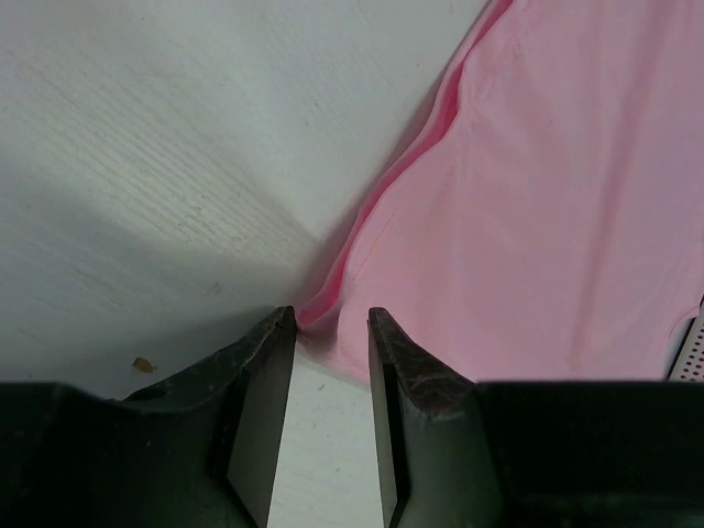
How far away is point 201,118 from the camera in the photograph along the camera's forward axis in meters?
0.12

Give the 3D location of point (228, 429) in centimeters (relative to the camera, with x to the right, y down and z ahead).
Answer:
(-1.9, 2.6, 7.0)

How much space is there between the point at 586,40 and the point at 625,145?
0.327 feet

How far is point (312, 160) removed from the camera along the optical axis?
144 millimetres

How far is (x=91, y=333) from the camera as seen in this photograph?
0.11 meters

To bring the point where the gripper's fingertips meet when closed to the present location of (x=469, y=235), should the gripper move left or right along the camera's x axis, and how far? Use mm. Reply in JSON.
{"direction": "right", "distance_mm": 66}

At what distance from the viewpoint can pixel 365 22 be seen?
0.14 metres

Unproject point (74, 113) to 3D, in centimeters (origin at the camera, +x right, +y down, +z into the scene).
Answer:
(-6.3, -3.6, 10.0)

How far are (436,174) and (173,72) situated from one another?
0.11 m

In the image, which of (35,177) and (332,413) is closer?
(35,177)

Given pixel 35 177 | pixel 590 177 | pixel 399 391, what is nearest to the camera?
pixel 399 391

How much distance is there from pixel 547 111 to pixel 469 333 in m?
0.12

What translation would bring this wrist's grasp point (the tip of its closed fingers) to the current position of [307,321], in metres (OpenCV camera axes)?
(-0.008, 0.003, 0.008)

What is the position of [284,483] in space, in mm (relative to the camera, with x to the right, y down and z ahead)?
(-24, 87, 173)

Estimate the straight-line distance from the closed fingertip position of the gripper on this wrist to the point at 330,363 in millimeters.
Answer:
30

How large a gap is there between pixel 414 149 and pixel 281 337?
3.63 inches

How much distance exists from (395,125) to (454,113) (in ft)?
0.10

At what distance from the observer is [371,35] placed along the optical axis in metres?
0.15

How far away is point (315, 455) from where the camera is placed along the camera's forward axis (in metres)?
0.18

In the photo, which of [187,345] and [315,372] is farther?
[315,372]

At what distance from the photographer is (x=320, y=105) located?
141mm

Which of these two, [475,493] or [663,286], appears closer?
[475,493]

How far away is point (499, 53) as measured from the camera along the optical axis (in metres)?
0.19

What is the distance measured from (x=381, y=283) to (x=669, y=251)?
42.4cm

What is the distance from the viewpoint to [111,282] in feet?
0.37

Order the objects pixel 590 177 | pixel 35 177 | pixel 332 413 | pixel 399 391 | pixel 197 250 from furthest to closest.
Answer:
pixel 590 177
pixel 332 413
pixel 197 250
pixel 35 177
pixel 399 391

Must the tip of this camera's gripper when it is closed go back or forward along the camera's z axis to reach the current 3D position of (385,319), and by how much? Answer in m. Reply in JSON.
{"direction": "back", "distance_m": 0.022}
